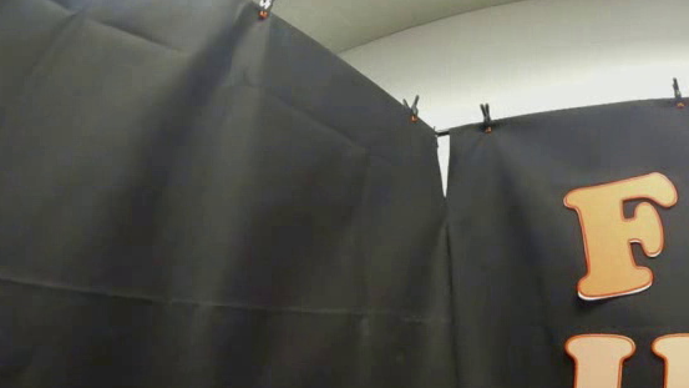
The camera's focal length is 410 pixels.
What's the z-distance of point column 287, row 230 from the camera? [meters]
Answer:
It's about 0.653 m away.
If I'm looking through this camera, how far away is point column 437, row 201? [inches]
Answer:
Its depth is about 42.5 in.
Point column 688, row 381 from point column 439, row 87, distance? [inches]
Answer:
It's about 78.0 in.
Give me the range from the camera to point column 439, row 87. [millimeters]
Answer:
Maybe 2133 mm.
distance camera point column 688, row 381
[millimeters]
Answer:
Estimated at 513 mm.
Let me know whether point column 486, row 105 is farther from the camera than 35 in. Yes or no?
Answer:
yes
